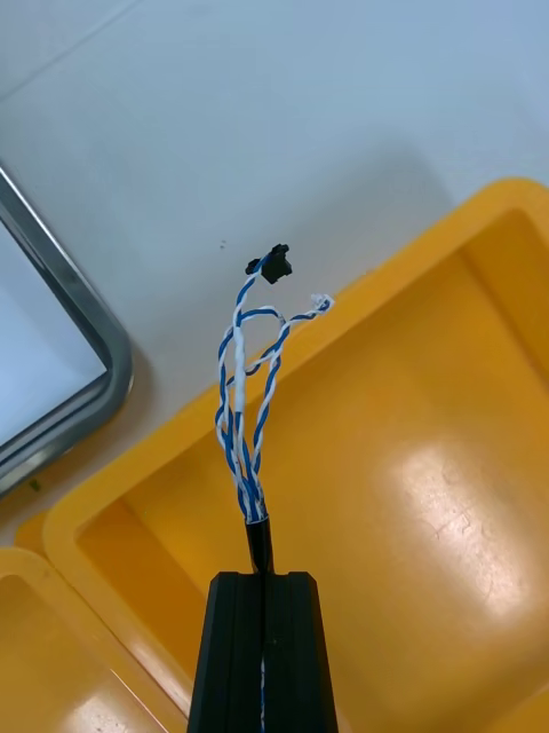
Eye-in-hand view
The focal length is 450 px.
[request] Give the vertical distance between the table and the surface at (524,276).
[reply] It's 3.7 centimetres up.
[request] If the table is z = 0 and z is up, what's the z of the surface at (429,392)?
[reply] Its height is 0.0 centimetres.
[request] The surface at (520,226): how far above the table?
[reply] Its height is 5.7 centimetres.
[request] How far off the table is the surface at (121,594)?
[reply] It's 6.3 centimetres up.
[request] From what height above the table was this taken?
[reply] The camera is at 28.2 centimetres.
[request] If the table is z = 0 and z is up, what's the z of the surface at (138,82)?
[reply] Its height is 0.0 centimetres.
